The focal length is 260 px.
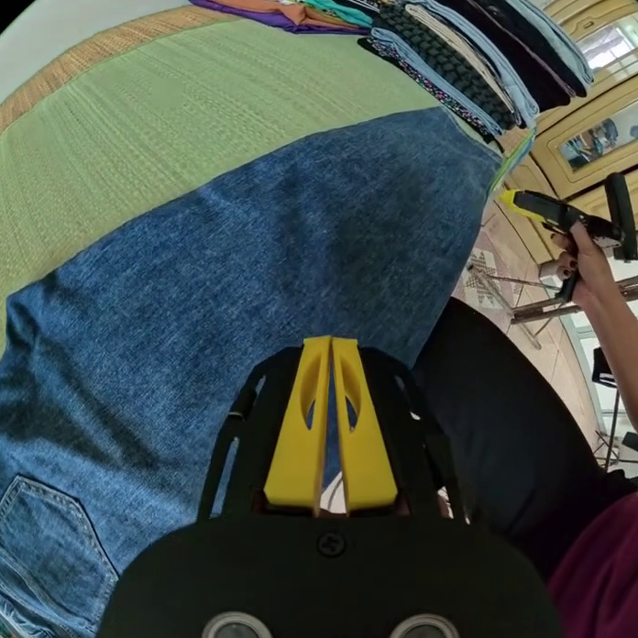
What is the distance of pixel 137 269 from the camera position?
0.27 meters

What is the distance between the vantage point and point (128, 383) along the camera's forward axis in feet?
0.79

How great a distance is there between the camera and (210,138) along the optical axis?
35.6 centimetres

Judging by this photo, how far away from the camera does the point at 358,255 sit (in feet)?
1.14

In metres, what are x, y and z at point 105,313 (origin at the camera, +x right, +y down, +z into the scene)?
(-0.257, -0.015, 0.251)

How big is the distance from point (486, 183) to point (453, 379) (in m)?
0.50

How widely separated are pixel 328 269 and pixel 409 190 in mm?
229

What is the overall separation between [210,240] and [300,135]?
0.27 m

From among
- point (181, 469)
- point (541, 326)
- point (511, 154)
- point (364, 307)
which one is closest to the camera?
point (181, 469)

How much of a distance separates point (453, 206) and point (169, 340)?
50.3cm

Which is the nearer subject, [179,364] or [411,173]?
[179,364]

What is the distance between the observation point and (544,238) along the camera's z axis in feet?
5.62

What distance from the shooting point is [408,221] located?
0.38 m

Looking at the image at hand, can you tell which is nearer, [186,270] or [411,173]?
[186,270]

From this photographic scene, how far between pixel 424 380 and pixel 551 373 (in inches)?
97.24

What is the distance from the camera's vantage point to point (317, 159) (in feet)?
1.22

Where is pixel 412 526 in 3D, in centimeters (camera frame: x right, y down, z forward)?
(2.1, 4.6, 4.3)

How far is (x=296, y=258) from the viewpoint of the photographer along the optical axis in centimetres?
32.8

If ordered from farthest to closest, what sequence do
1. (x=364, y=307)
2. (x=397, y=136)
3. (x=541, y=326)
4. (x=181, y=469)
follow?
(x=541, y=326)
(x=397, y=136)
(x=364, y=307)
(x=181, y=469)

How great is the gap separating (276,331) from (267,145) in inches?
12.59

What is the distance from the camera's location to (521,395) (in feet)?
0.94

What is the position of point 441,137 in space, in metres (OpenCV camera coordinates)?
(0.286, -0.451, 0.503)

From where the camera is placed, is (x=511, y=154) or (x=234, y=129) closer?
(x=234, y=129)
